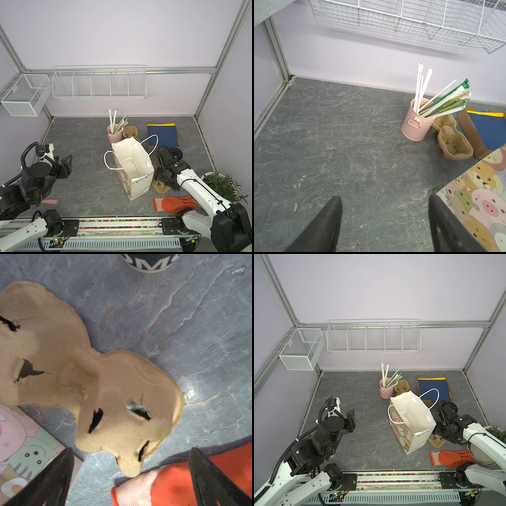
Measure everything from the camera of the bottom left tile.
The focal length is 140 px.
Which way, up or down in the wrist camera picture, should the jaws move so they point straight at the pulp carrier located at (79,375)? -> up
Report the distance the pulp carrier located at (79,375) lies ahead of the fingertips along the gripper's heading. Answer in centimeters. -> approx. 6.5 cm
How far to the left or right of where the gripper is pointing is the pulp carrier located at (79,375)? Answer in centimeters. -> left by 5.0 cm
